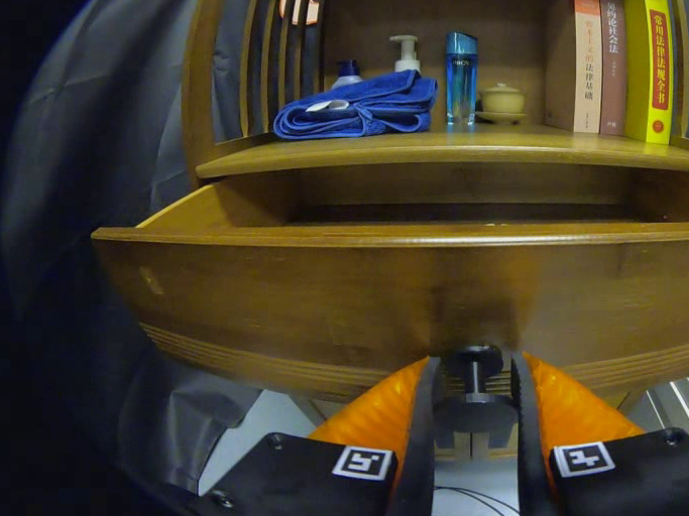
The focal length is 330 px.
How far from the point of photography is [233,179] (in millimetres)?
343

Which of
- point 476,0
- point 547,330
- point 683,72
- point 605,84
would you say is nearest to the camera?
point 547,330

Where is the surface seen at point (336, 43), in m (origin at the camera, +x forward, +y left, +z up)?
(0.512, 0.062, 0.456)

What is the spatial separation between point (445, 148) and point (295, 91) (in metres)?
0.37

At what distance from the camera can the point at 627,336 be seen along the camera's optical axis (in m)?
0.11

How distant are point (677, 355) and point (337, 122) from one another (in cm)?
39.7

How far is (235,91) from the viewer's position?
1.216ft

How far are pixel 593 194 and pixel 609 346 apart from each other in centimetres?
36.3

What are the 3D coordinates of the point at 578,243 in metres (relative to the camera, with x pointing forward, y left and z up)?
(0.100, -0.086, 0.005)

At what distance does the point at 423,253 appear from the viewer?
0.12 metres

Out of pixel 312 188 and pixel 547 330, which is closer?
pixel 547 330

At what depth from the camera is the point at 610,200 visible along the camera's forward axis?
0.35 m

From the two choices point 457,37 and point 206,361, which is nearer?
point 206,361

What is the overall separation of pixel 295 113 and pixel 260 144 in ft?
0.25

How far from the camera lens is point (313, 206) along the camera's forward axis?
0.52 metres

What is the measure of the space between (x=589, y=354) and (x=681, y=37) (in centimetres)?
44.2

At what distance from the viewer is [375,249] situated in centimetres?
12.7

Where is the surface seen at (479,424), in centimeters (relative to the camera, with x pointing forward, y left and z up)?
(10.6, -4.5, -7.6)

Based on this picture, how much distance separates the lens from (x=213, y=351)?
20.0 cm

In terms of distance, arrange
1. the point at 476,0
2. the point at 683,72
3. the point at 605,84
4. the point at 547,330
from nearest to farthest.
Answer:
the point at 547,330
the point at 683,72
the point at 605,84
the point at 476,0

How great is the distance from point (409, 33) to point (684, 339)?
2.115ft

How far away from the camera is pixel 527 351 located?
13.1 centimetres

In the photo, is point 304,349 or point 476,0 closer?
point 304,349
